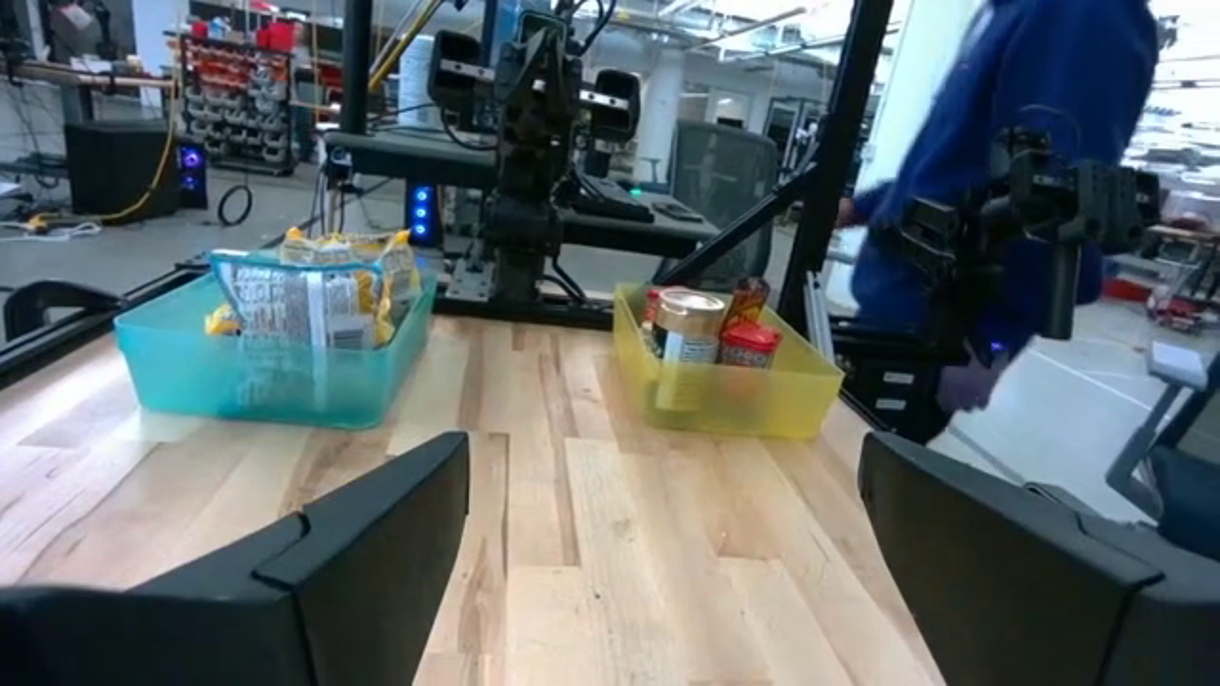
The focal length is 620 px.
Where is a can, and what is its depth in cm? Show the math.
Pixel: (689, 322)
Edge pixels: (657, 346), (715, 357)
Apparent size = sqrt((715 - 657)^2 + (357 - 346)^2) = 59 px
Physical size: about 5.1 cm
Distance from the camera = focal length * physical size / apparent size = 620 * 5.1 / 59 = 53.6 cm
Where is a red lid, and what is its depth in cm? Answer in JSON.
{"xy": [755, 336], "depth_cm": 56.3}
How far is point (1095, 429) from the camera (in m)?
3.13
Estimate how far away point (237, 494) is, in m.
0.37
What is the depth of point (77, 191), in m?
3.73
